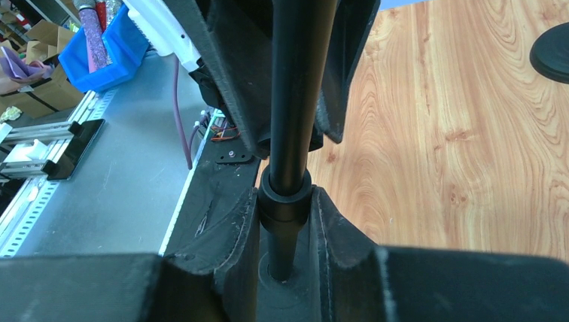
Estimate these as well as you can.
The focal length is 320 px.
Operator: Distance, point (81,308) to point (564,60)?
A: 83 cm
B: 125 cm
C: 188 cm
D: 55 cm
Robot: D
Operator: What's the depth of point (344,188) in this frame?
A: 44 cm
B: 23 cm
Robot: A
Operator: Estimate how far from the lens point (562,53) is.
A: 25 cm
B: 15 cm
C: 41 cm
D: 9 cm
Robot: C
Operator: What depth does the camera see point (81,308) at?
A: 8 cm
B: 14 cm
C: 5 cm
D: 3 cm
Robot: D
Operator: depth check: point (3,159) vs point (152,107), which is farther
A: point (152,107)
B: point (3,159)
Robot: B
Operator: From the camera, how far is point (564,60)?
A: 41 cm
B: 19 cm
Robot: A
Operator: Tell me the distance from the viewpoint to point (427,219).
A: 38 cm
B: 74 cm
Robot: A
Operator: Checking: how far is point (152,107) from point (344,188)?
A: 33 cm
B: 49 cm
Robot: B
